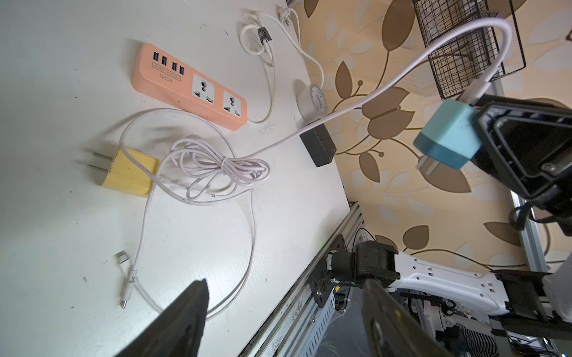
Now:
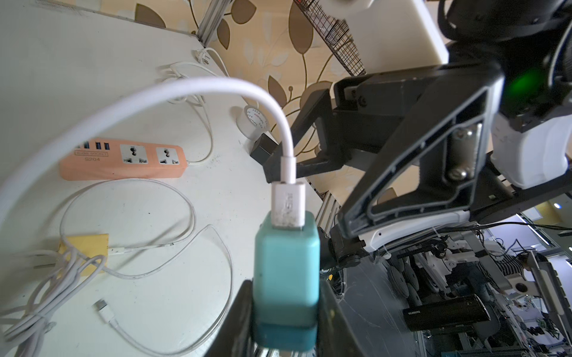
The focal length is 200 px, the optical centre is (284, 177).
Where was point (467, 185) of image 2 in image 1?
moved
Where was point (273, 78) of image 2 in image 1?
[346, 65]
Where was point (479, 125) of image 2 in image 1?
moved
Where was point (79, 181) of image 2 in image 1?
[145, 96]
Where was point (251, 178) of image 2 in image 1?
[296, 159]
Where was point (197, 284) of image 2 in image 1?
[222, 246]
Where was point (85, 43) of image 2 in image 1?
out of view
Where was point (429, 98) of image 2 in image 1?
moved
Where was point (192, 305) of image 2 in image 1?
[213, 265]
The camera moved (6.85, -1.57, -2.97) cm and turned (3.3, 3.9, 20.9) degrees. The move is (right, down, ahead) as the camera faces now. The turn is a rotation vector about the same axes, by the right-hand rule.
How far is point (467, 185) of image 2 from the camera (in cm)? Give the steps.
Same point in image 1: it moved, so can't triangulate
Depth by eye ≈ 11.2 cm
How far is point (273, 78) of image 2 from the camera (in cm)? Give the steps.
Same point in image 1: (346, 65)
Lens distortion: small, but non-square pixels can throw off triangulation
Depth by eye ≈ 71.9 cm
